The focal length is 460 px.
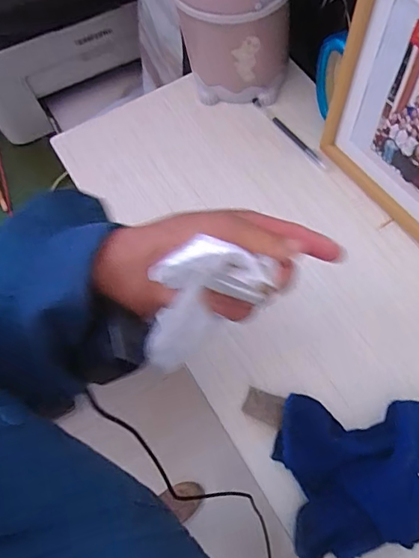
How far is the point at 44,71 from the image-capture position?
77.4cm

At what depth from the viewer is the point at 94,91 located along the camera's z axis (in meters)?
0.84

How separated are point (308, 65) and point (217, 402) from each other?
1.503 feet

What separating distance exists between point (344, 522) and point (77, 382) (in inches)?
9.05

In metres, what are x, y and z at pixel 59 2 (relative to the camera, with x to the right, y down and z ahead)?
(-0.194, -0.372, 0.690)

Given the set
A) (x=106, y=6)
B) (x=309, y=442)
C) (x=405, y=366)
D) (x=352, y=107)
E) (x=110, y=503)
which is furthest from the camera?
(x=106, y=6)

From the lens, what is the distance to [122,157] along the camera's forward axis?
0.60 metres

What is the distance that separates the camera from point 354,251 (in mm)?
479

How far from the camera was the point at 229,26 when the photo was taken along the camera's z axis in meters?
0.51

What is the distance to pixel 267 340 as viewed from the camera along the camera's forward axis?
18.43 inches

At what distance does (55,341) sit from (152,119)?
384 millimetres

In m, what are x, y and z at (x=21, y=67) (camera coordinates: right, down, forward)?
(-0.268, -0.308, 0.754)

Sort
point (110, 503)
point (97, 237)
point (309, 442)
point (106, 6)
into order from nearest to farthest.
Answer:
1. point (110, 503)
2. point (97, 237)
3. point (309, 442)
4. point (106, 6)

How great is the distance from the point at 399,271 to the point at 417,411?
0.543 ft

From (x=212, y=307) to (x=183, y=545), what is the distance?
155mm

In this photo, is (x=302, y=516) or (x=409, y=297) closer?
(x=302, y=516)

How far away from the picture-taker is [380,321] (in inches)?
18.17

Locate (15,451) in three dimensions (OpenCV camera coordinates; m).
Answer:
(-0.095, 0.089, 0.248)

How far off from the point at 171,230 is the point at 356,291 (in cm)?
24.1

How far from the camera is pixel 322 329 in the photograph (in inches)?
18.50

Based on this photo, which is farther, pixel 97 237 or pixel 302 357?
pixel 302 357

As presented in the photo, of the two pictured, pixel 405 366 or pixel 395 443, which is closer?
pixel 395 443

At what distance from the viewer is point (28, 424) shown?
10.50 inches
